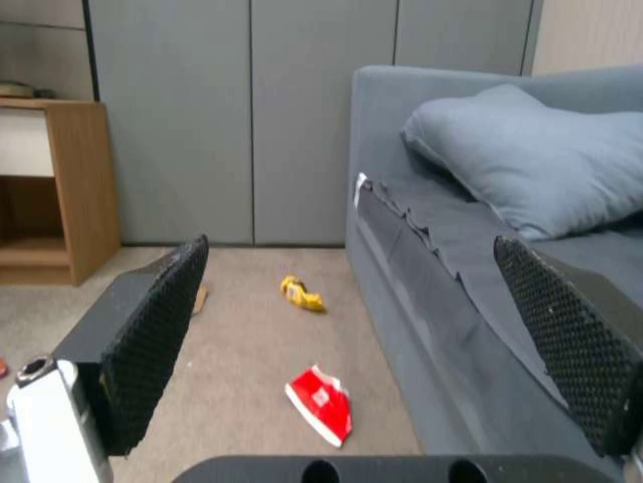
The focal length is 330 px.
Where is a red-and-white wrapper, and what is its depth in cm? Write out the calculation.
Location: (318, 394)
Endpoints: (301, 374), (349, 433)
Apparent size = sqrt((349 - 301)^2 + (433 - 374)^2) = 76 px
Actual size: about 16.3 cm
Depth = focal length * actual size / apparent size = 330 * 16.3 / 76 = 70.8 cm
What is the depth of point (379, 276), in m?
0.85
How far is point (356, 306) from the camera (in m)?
1.12
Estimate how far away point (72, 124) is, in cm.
106.8
